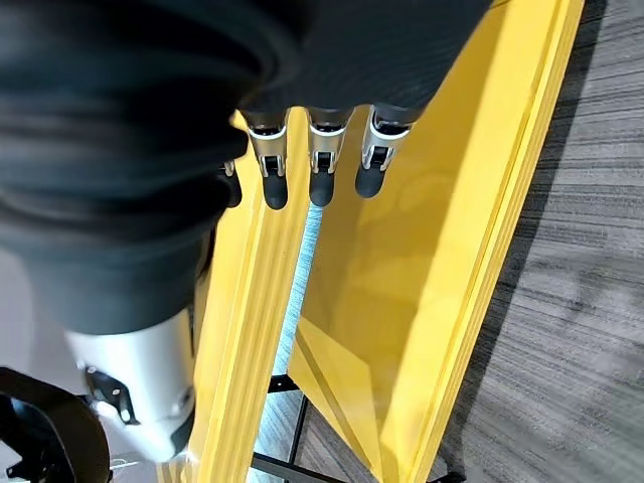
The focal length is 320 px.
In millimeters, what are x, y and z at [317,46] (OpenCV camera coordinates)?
(3, -40, 62)

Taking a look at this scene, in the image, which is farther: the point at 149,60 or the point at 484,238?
the point at 484,238

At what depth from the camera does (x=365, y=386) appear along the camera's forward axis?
63.6cm

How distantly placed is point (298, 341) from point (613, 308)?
24.34 inches

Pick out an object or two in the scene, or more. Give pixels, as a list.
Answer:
- shelf (423,251)

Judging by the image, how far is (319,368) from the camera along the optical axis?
75.2cm

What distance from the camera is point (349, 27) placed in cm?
5.9

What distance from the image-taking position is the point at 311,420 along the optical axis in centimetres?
100.6

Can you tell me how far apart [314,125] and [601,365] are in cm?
62.2

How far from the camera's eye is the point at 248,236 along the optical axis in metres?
0.277

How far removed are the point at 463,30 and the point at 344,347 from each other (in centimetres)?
67.8

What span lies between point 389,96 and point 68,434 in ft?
0.873

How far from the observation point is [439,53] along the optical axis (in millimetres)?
69

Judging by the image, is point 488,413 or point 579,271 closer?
point 579,271

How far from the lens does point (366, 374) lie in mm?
635

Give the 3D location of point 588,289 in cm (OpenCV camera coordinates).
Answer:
(46.1, 5.5, 51.3)

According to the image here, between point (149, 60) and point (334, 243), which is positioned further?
point (334, 243)

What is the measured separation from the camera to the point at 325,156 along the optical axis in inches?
6.13
